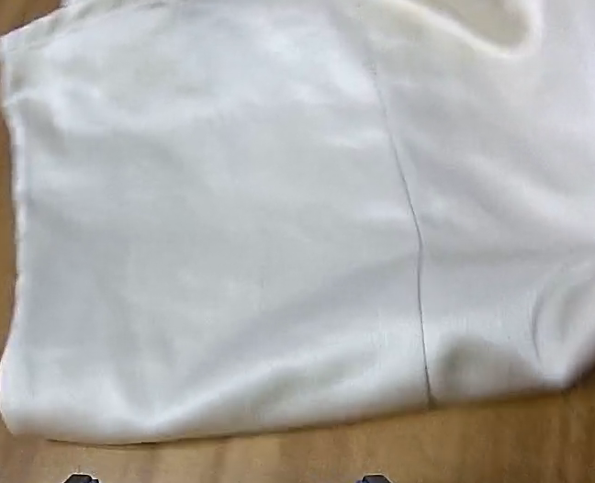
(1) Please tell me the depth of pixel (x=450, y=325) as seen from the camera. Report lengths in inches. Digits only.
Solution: 7.7
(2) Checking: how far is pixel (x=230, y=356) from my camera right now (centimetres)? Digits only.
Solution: 21.0
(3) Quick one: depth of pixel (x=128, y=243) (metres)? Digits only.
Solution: 0.235
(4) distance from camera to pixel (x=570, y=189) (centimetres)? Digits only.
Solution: 20.4
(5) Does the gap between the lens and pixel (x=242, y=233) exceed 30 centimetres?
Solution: No
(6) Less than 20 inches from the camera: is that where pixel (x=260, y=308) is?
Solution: Yes
